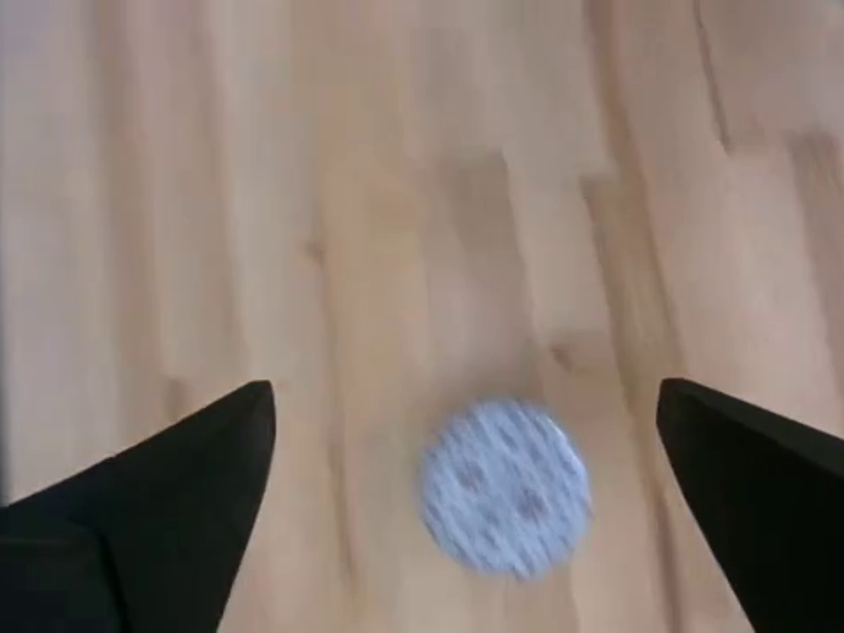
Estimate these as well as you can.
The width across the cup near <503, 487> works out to 62 mm.
